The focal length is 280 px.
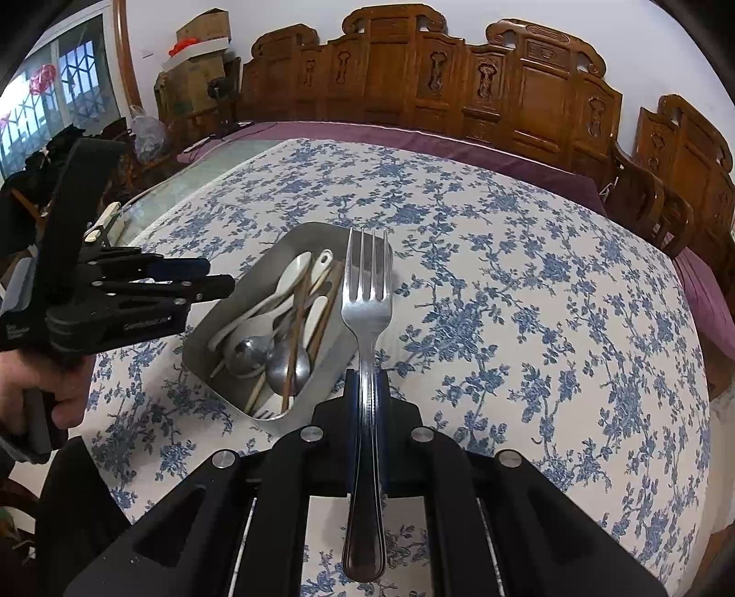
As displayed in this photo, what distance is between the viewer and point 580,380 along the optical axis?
22.6cm

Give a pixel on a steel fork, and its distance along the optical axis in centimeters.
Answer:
(366, 303), 14.5 centimeters

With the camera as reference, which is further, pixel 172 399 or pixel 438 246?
pixel 438 246

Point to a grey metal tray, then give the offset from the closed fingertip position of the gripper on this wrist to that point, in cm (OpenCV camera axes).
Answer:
[321,362], offset (-3.3, 0.1, 7.0)

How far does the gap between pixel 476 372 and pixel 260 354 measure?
0.199 metres

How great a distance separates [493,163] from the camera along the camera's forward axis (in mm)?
817

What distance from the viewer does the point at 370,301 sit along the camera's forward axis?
0.479ft

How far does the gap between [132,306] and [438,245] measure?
33.9 cm

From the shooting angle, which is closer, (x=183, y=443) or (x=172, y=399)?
(x=183, y=443)

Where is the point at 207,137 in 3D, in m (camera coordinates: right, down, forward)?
(-0.924, -1.007, 1.239)

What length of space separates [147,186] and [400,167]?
1.597m

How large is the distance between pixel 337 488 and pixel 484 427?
189 mm

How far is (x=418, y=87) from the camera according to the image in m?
0.949

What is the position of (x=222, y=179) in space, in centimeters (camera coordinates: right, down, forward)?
(-33.9, -30.7, 55.5)

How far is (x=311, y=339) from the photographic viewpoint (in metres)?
0.266

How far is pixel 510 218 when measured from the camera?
40.2cm

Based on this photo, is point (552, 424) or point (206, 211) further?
point (206, 211)

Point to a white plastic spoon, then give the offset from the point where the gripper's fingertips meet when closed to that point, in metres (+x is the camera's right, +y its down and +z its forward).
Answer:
(275, 294), offset (-0.097, -0.053, 0.162)

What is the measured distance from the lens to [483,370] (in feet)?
0.800

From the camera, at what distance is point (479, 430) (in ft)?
0.685
